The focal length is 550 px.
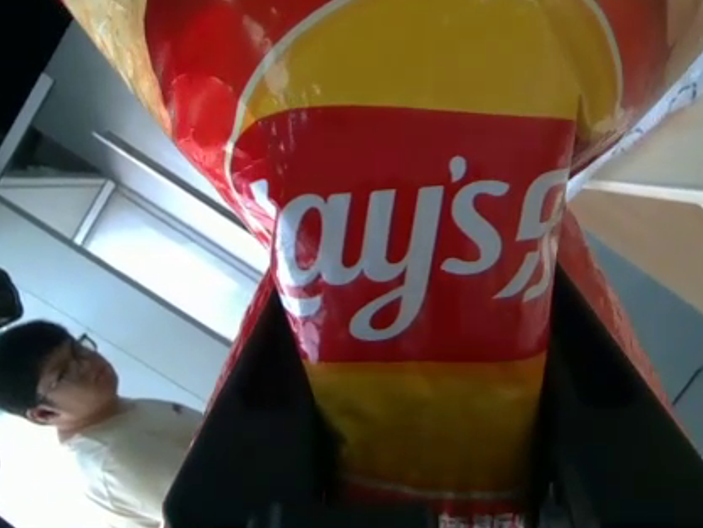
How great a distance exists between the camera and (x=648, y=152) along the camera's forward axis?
1.618 feet

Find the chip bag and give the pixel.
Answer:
(418,248)

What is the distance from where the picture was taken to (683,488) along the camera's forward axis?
0.064 metres

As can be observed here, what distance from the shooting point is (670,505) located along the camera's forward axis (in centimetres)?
6.2

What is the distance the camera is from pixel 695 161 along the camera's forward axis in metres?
0.407
